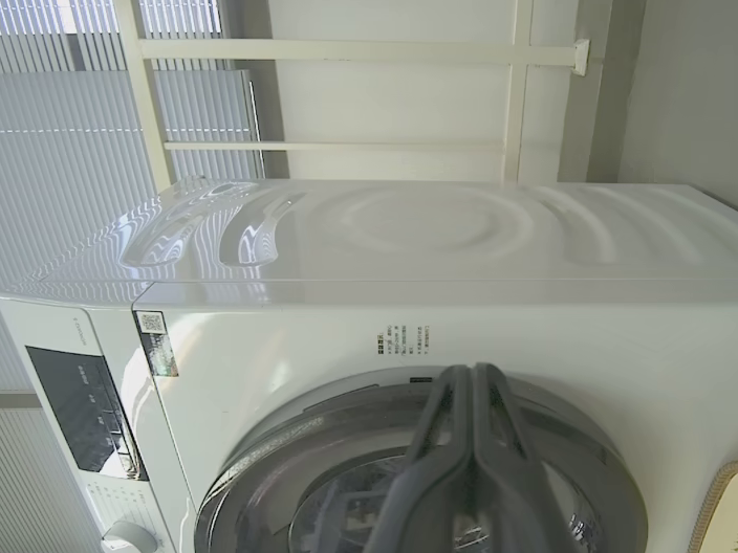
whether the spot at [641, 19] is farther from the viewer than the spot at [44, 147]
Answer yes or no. No.
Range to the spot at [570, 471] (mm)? 428 mm.
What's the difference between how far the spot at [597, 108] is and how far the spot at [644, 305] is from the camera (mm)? 634 mm.
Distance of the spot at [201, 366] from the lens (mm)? 469 mm.
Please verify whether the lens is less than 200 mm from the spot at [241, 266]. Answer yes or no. No.
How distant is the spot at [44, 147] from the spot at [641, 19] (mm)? 1410 mm.
